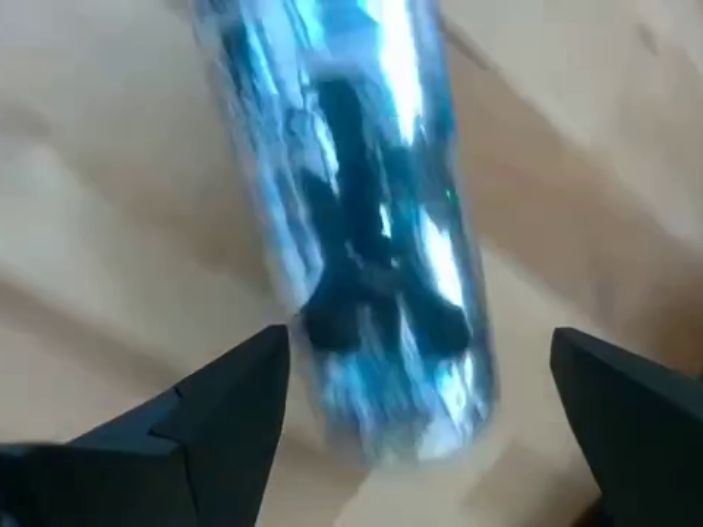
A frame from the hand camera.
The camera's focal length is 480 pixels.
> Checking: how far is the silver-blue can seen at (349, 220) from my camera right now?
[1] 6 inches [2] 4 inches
2
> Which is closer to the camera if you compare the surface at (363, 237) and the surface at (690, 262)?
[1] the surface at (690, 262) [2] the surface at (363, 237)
2
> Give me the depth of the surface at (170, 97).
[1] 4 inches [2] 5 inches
2
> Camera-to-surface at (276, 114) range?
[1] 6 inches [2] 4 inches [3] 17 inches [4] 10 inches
2
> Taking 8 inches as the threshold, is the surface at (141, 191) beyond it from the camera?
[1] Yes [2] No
2
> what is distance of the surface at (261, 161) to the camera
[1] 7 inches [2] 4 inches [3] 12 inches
2
